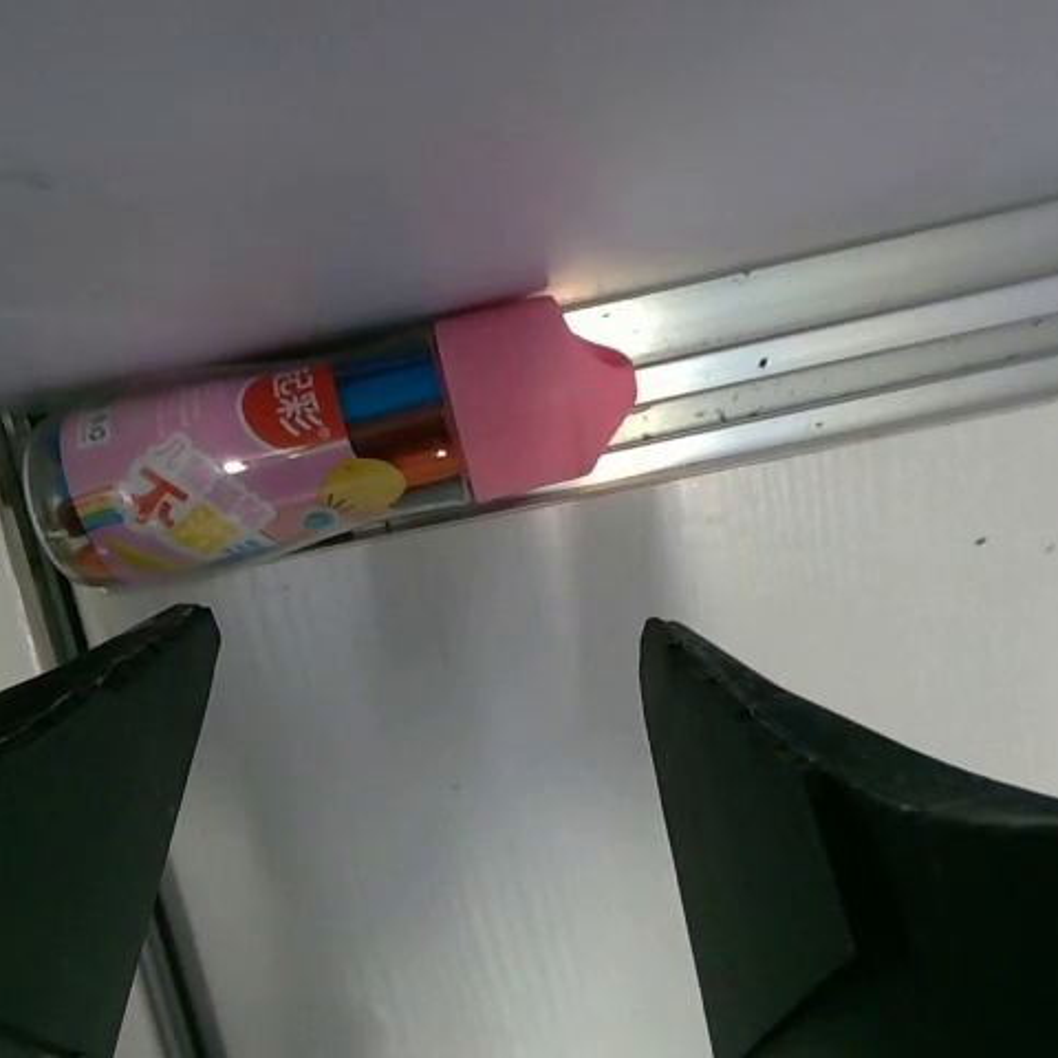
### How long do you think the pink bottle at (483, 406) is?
13.3 centimeters.

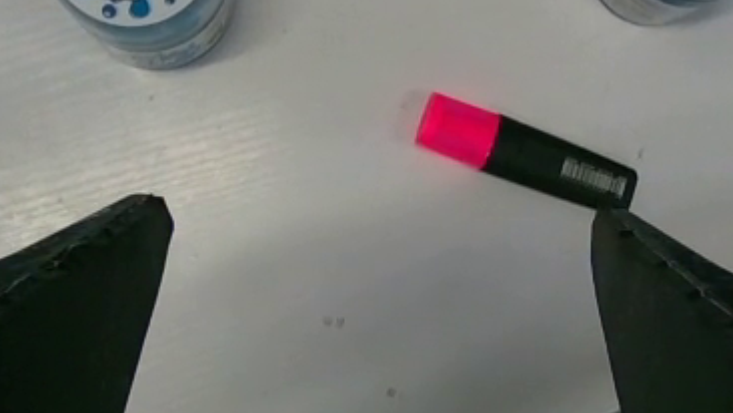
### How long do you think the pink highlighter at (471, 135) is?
10.5 centimeters.

